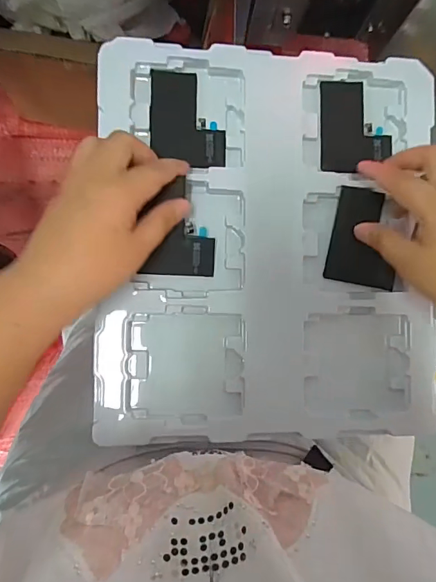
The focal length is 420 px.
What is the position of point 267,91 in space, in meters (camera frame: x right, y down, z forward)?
(0.041, -0.162, 0.348)

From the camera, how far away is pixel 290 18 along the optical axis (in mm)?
398

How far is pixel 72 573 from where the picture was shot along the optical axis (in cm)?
17.6

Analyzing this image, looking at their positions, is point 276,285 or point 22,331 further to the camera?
point 276,285

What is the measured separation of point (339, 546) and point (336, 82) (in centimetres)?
34.8

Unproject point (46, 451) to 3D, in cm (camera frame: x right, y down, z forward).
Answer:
(-17.4, 16.4, 43.8)

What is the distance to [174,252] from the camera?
331 mm

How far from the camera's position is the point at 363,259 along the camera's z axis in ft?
1.164

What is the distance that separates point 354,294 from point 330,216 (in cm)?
6.8

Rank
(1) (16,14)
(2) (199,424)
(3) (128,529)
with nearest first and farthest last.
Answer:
(3) (128,529)
(2) (199,424)
(1) (16,14)

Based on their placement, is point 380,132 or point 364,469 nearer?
point 380,132

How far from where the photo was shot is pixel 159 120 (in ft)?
1.144

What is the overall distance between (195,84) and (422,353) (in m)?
0.292

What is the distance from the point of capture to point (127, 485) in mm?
224

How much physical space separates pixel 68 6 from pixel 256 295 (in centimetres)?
57.2

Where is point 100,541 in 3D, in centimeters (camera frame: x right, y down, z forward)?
(-5.2, 11.2, 19.1)

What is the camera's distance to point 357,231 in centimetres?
33.0

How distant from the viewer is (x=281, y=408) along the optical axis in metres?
0.337

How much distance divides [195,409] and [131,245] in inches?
5.60

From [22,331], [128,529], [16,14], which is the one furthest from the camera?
[16,14]

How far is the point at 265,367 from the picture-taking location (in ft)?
1.106

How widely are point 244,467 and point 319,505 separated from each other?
0.151 ft

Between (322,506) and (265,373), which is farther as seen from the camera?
(265,373)
